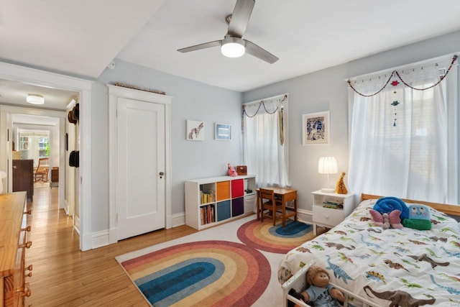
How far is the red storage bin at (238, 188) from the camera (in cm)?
412.1
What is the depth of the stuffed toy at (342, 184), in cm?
316.8
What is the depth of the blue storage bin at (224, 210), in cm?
387.1
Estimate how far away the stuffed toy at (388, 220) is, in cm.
225.8
